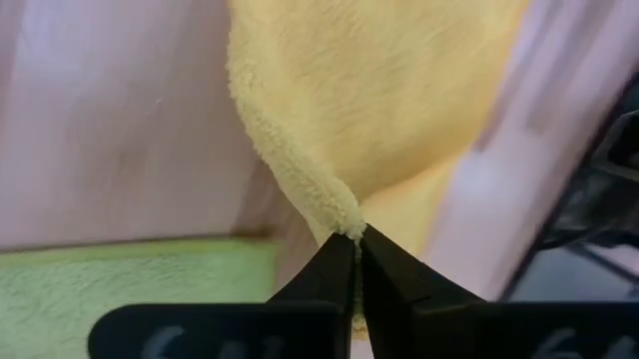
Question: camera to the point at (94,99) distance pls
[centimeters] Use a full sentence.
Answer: The point at (94,99) lies at roughly 11.4 cm from the camera.

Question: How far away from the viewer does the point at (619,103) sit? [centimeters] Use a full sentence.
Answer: The point at (619,103) lies at roughly 23.4 cm from the camera.

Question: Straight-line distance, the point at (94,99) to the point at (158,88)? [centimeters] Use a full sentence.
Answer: The point at (94,99) and the point at (158,88) sit about 2.2 cm from each other.

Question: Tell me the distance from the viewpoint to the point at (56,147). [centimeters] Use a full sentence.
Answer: The depth at the point at (56,147) is 11.5 cm.

